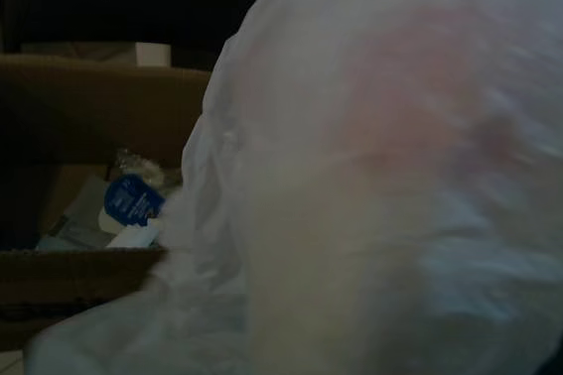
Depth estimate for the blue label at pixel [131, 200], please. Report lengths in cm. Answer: About 51.2cm.
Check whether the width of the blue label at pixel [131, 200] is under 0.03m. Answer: No.
